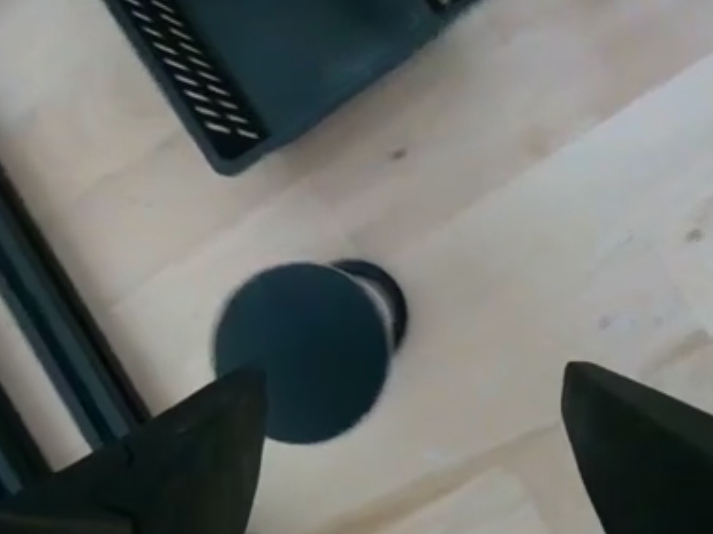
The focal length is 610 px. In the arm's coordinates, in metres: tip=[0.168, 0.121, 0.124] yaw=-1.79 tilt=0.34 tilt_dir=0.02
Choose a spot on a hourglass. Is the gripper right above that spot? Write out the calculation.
Hourglass: pixel (306, 349)
Where the gripper would land: (410, 318)
Gap right in the picture ≈ -0.026 m
Gap up in the picture ≈ 0.000 m
Picture right, in the arm's axes = (cos(yaw), sin(yaw)) = (cos(-1.79), sin(-1.79)) = (-0.217, -0.976)
Picture up, in the arm's axes = (-sin(yaw), cos(yaw)) = (0.976, -0.217)
Move = gap right · picture right + gap up · picture up = -0.026 · (-0.217, -0.976) + 0.000 · (0.976, -0.217) = (0.006, 0.025) m
Goal = tip + move = (0.168, 0.121) + (0.006, 0.025) = (0.174, 0.146) m
Distance to move = √(0.006² + 0.025²) = 0.026 m
Lined up (within 0.02 m)? 0.026 ≥ 0.02, so no
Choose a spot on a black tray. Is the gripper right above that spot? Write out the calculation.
Black tray: pixel (295, 17)
Where the gripper would land: (410, 318)
Gap right in the picture ≈ -0.045 m
Gap up in the picture ≈ 0.121 m
Picture right, in the arm's axes = (cos(yaw), sin(yaw)) = (cos(-1.79), sin(-1.79)) = (-0.217, -0.976)
Picture up, in the arm's axes = (-sin(yaw), cos(yaw)) = (0.976, -0.217)
Move = gap right · picture right + gap up · picture up = -0.045 · (-0.217, -0.976) + 0.121 · (0.976, -0.217) = (0.128, 0.018) m
Goal = tip + move = (0.168, 0.121) + (0.128, 0.018) = (0.296, 0.139) m
Distance to move = √(0.128² + 0.018²) = 0.129 m
Lined up (within 0.02 m)? 0.129 ≥ 0.02, so no
